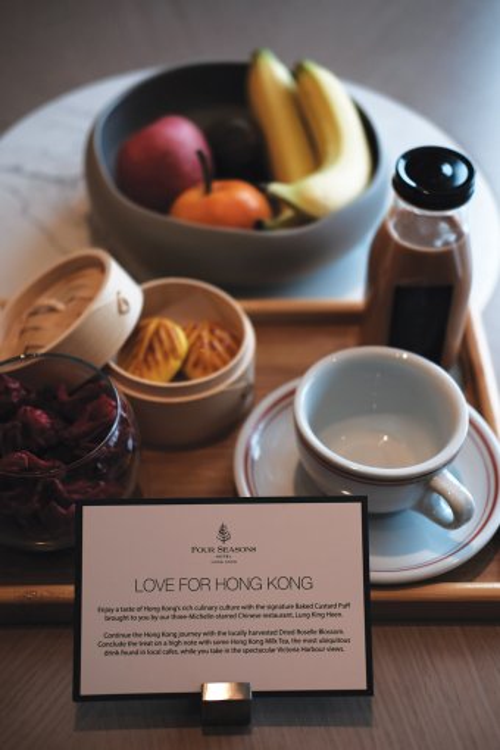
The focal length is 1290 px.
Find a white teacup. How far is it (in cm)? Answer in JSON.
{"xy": [384, 431], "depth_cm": 80.4}
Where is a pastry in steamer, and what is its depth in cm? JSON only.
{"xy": [155, 350], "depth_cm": 83.9}
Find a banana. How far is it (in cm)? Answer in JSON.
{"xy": [330, 146], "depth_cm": 99.0}
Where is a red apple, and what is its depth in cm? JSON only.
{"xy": [161, 161], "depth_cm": 96.6}
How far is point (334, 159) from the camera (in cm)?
97.0
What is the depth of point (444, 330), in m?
0.85
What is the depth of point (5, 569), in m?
0.77
